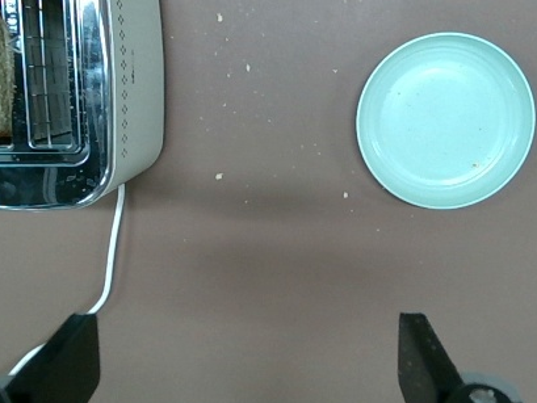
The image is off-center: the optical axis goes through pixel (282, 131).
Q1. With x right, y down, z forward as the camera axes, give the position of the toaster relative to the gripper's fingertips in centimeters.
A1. (-15.6, -16.8, 24.2)

